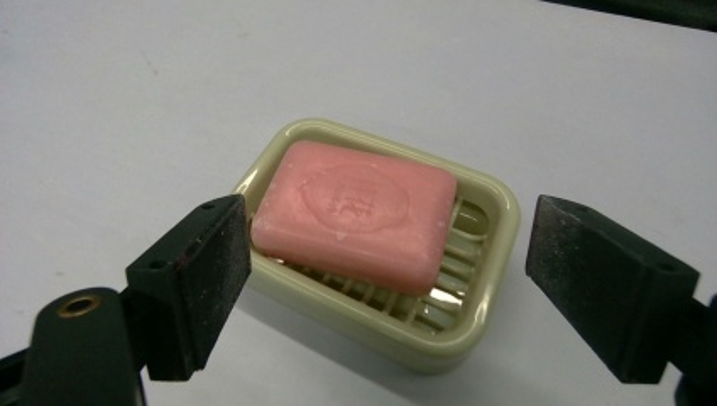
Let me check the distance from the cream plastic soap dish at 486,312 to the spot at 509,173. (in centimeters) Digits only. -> 9.6
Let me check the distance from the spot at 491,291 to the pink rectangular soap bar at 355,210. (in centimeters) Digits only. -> 6.0
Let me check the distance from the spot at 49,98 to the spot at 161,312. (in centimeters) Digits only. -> 27.8
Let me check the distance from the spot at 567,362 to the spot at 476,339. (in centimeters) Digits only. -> 5.4
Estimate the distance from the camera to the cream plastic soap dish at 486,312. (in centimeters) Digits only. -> 13.6
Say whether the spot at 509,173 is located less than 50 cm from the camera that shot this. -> yep
